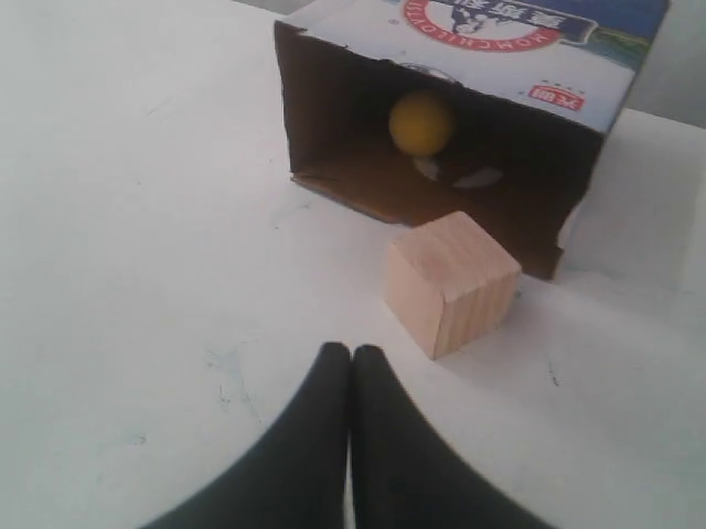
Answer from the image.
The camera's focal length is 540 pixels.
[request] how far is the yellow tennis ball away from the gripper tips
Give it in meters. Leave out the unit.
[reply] 0.362
